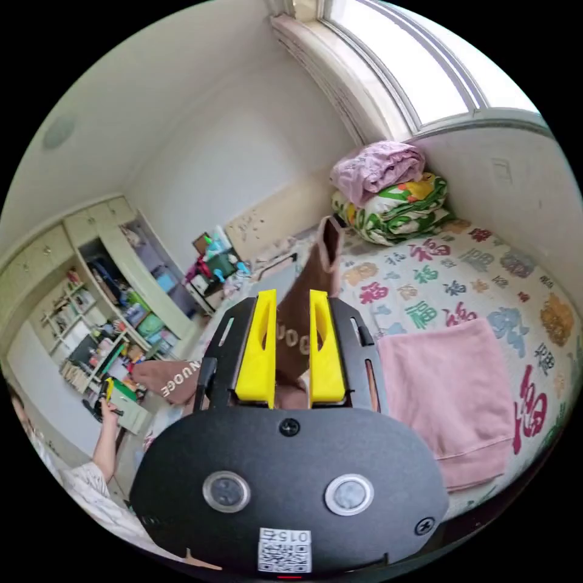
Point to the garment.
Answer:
(303, 303)

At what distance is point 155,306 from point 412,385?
3531 mm

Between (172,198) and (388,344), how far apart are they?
3.536 m

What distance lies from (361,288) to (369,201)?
2.095 feet

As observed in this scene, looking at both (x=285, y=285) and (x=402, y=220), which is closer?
(x=402, y=220)

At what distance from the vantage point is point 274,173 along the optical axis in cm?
215.6

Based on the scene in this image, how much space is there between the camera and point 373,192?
0.981 m

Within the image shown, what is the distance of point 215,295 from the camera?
2490mm

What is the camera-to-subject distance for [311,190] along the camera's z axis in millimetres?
2219

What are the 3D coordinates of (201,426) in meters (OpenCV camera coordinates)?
(-0.029, 0.042, 0.043)

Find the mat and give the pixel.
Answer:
[486, 261]

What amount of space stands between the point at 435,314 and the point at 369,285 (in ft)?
1.347

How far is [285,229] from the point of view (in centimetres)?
253.6

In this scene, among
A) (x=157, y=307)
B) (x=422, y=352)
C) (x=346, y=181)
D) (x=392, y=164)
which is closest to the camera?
(x=422, y=352)

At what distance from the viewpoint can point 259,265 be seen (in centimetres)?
225.5

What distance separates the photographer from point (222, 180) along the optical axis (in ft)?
7.240

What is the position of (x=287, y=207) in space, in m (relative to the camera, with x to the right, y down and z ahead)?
(-0.020, -1.351, 2.380)

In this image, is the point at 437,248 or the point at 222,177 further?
the point at 222,177

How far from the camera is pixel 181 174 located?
2115 mm
